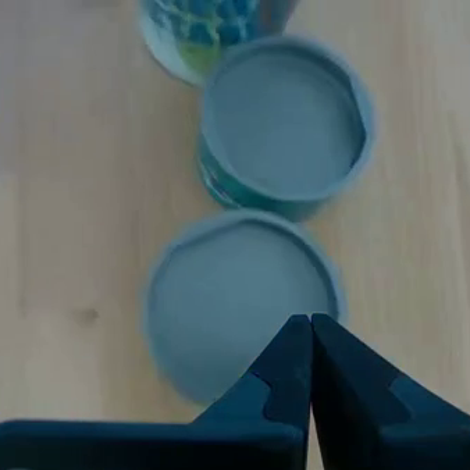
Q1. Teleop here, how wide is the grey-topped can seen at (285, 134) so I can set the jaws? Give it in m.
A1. 0.063 m or so.

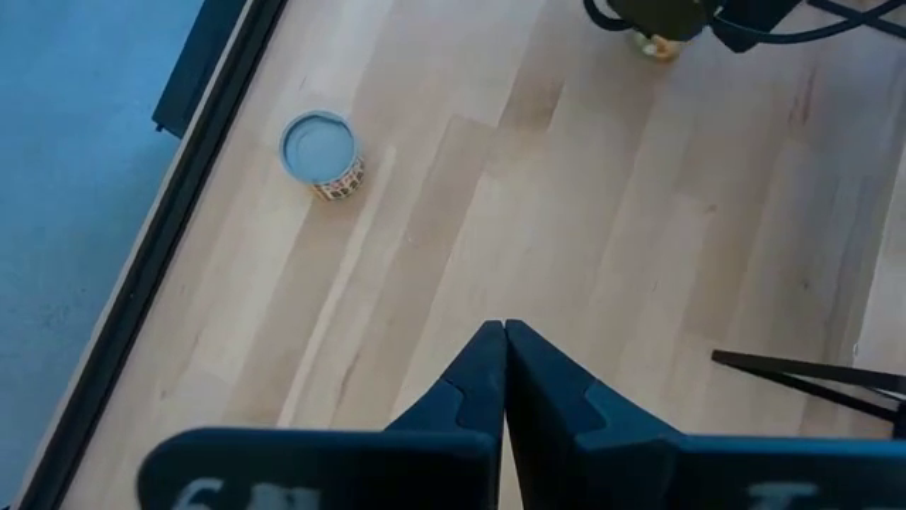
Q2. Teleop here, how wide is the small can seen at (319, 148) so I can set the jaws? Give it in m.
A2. 0.078 m or so.

